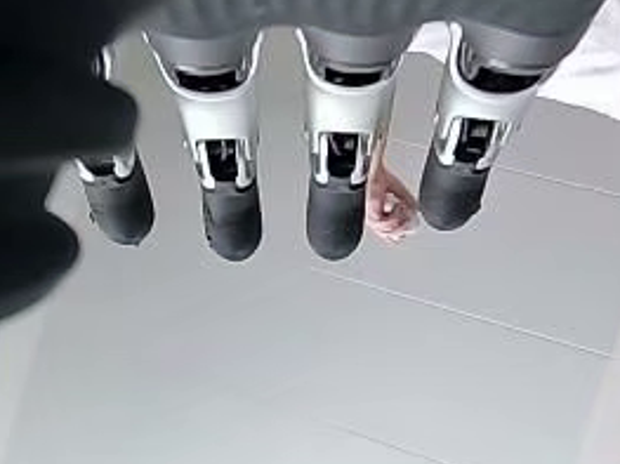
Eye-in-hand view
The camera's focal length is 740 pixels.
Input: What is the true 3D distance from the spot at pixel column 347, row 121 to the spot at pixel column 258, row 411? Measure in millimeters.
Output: 1645 millimeters
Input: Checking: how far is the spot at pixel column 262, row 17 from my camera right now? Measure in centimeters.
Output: 10.4 centimeters
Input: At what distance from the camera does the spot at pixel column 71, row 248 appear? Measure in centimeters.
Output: 7.8 centimeters
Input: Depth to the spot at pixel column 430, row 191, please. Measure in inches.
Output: 7.6 inches
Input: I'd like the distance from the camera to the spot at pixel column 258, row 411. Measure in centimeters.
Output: 173.3 centimeters
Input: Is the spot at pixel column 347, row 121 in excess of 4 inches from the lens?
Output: Yep
